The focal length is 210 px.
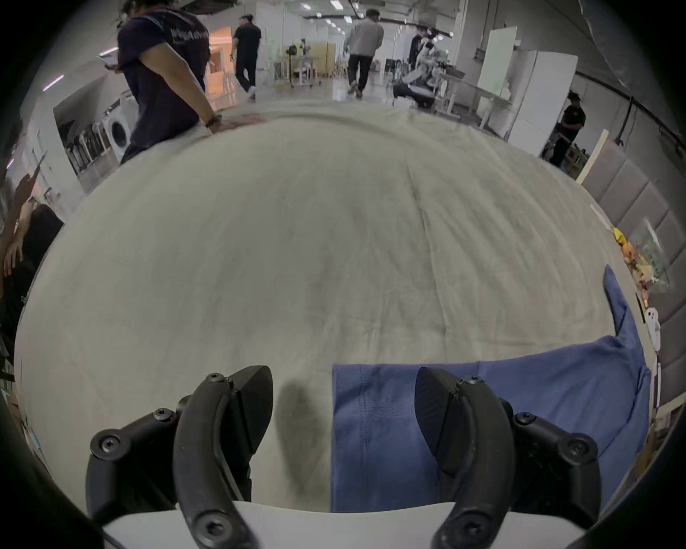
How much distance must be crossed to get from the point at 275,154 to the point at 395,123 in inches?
12.01

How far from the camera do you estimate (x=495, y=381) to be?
119 mm

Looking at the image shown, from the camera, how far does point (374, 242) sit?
179mm

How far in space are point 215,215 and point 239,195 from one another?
0.127ft

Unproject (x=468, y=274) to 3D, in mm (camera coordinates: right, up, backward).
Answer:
(111, 0, -165)

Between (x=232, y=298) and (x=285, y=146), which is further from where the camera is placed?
(x=285, y=146)

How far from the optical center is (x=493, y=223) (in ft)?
0.692

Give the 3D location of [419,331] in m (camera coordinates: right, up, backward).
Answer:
(0.053, -0.040, -0.136)

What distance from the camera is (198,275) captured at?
5.98 inches

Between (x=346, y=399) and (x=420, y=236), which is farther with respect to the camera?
(x=420, y=236)

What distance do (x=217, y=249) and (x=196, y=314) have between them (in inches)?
2.51

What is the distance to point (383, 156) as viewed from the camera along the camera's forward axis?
0.280 meters

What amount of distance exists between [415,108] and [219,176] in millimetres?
2934

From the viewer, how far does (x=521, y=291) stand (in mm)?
158

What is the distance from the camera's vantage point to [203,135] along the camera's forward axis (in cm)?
38.9

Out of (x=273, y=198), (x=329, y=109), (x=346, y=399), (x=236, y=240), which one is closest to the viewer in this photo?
(x=346, y=399)

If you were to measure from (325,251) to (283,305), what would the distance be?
56mm

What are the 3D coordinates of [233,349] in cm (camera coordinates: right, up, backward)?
(-7.2, -5.0, -12.2)

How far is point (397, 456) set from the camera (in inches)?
3.57

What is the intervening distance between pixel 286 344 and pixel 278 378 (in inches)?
0.88

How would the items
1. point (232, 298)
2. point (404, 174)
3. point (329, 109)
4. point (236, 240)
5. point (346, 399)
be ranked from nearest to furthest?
point (346, 399) → point (232, 298) → point (236, 240) → point (404, 174) → point (329, 109)

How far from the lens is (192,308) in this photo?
135 millimetres

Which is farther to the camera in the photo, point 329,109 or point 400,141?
point 329,109
